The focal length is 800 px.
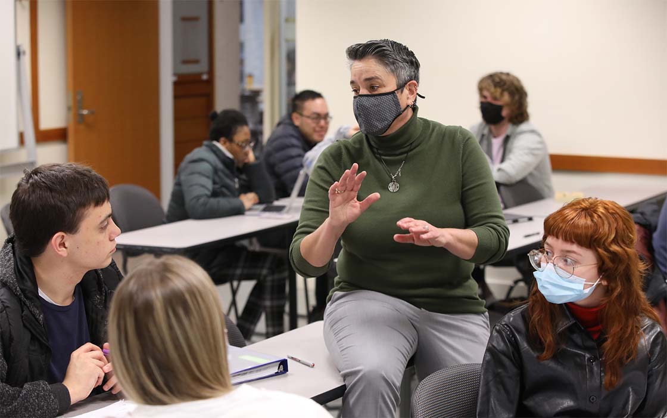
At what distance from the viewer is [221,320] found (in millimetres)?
1173

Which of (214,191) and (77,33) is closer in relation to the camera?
(214,191)

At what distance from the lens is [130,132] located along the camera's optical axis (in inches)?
249

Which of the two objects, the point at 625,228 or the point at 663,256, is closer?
the point at 625,228

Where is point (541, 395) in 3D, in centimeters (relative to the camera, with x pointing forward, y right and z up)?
(178, 46, -41)

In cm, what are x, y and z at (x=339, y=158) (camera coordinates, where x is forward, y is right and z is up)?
(229, 2, 14)

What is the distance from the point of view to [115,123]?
6164mm

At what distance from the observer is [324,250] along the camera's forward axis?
2102 millimetres

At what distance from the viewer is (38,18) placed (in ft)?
18.0

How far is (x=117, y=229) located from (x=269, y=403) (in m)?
0.93

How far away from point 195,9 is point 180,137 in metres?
1.19

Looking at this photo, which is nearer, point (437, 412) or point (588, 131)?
point (437, 412)

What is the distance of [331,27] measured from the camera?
298cm

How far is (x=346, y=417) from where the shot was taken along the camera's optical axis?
2.01 meters

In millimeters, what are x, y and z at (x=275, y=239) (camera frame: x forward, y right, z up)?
(4254, -308, -161)

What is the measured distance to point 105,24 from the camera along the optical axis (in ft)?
19.6

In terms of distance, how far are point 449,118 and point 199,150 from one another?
1.37 m

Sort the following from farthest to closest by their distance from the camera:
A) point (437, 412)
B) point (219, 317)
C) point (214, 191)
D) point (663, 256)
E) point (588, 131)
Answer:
point (588, 131) > point (214, 191) > point (663, 256) > point (437, 412) > point (219, 317)

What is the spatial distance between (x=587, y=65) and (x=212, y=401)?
171 inches

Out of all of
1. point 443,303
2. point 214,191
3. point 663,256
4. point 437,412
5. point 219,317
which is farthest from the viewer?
point 214,191

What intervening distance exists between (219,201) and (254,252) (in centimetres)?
34

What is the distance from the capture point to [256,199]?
4.23 m

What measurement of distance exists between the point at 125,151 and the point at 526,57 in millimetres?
3147
